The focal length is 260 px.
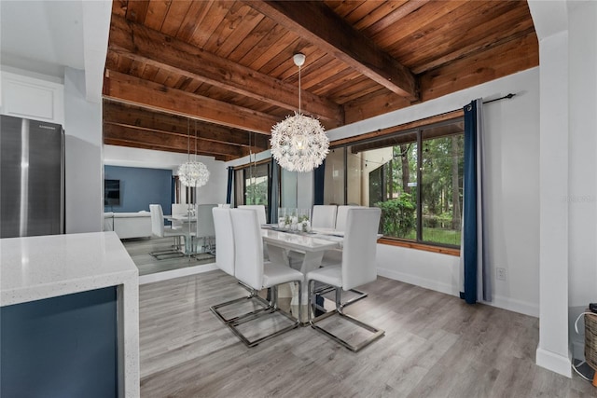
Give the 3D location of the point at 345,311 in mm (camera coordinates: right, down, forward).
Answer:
(480, 1149, 2623)

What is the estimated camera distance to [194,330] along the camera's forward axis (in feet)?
7.35

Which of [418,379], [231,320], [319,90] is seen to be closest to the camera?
[418,379]

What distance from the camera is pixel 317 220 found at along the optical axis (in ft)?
12.9

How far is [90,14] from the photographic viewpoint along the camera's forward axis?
140 centimetres

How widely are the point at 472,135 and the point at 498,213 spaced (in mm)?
881

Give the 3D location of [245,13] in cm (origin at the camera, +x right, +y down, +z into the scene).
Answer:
(-43, -151, 209)

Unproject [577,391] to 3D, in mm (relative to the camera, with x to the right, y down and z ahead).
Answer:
(1686, 1165, 1555)

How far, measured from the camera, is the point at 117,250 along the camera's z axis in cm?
103

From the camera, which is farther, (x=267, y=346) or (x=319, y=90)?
(x=319, y=90)

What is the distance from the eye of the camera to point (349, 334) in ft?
7.22

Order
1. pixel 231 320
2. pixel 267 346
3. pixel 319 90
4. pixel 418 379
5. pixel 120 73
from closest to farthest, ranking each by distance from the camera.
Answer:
pixel 418 379
pixel 267 346
pixel 231 320
pixel 120 73
pixel 319 90

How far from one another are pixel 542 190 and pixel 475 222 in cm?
101

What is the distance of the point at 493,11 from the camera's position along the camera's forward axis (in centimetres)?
214

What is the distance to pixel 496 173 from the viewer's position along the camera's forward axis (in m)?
2.76

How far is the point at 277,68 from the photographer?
9.95ft

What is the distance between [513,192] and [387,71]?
1815mm

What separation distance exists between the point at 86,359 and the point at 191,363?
124 cm

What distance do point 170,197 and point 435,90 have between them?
3899 millimetres

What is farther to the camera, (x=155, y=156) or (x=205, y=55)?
(x=155, y=156)

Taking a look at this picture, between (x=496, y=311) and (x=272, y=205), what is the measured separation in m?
3.66

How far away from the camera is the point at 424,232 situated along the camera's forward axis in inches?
137

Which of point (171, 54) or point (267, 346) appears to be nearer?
point (267, 346)
